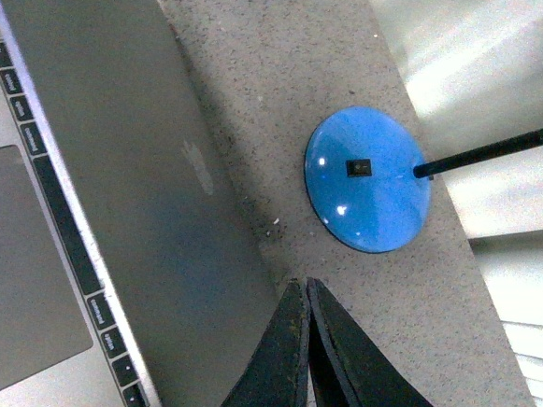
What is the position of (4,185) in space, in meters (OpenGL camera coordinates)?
(-0.162, 0.011, -0.221)

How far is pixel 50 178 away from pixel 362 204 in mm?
237

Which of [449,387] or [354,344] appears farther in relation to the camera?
[449,387]

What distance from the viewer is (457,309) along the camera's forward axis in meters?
0.375

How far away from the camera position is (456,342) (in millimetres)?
366

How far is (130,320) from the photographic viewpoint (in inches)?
3.04

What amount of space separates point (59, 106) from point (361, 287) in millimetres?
295

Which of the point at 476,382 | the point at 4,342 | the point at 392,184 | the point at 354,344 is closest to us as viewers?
the point at 354,344

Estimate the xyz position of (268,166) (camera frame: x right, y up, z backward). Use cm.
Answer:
(-0.2, 3.1, -31.5)

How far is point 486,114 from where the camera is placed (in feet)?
1.197

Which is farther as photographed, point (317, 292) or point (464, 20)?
point (464, 20)

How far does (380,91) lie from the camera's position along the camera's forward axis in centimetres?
39.2

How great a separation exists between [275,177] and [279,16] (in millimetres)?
162

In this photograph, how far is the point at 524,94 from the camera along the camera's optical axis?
329mm

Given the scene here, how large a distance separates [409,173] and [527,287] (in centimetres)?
16.9

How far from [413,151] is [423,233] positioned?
8.5 cm

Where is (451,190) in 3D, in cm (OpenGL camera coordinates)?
(19.6, 1.4, -40.5)

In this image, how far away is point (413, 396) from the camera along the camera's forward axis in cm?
6.2

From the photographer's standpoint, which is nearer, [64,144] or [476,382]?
[64,144]

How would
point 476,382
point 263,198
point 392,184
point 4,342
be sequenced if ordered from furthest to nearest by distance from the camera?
point 476,382 > point 392,184 > point 263,198 > point 4,342

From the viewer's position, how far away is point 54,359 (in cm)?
21.4

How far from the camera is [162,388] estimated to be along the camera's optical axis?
3.15 inches

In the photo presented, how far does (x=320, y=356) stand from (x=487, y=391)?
384 millimetres
